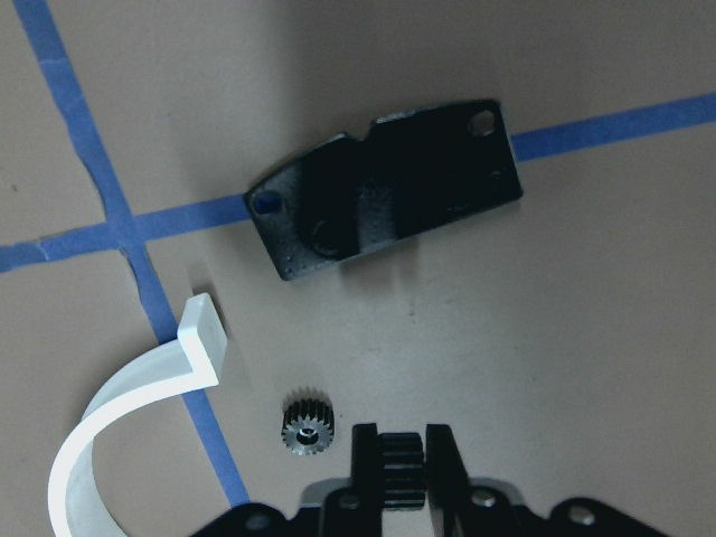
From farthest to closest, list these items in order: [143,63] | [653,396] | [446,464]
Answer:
[653,396] > [143,63] > [446,464]

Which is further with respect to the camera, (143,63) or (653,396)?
(653,396)

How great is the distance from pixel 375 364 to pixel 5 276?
0.14m

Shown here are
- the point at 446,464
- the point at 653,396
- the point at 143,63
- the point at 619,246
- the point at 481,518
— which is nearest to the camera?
the point at 481,518

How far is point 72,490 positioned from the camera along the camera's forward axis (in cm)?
20.6

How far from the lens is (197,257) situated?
187 mm

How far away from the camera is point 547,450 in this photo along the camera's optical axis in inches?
9.15

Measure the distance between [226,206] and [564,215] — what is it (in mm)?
120

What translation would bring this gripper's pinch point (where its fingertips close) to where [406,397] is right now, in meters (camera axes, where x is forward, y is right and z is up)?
(0.057, 0.007, 0.004)

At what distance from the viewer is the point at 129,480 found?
0.747 ft

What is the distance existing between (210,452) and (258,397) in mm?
36

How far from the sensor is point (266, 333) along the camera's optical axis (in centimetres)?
20.1

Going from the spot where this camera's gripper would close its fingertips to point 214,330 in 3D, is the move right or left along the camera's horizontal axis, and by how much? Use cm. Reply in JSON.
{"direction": "left", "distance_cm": 6.5}

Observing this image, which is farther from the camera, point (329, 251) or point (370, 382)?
point (370, 382)

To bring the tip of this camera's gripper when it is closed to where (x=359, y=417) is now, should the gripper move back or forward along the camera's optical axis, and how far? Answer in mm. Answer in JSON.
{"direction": "forward", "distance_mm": 60}

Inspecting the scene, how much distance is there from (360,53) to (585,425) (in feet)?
0.59

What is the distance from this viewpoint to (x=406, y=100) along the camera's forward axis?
169 mm

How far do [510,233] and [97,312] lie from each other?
0.16 meters

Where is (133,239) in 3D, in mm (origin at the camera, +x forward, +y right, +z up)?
(183, -80, 11)

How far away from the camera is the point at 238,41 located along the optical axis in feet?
0.52

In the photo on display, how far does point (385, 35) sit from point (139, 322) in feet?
0.44

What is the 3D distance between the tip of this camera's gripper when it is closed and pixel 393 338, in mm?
54

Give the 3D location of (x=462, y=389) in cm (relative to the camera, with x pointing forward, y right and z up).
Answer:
(21.7, 4.2, -5.0)

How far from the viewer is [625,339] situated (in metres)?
0.21

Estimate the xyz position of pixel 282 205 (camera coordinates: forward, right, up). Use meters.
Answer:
(0.172, -0.026, 0.022)

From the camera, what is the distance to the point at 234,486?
232 mm
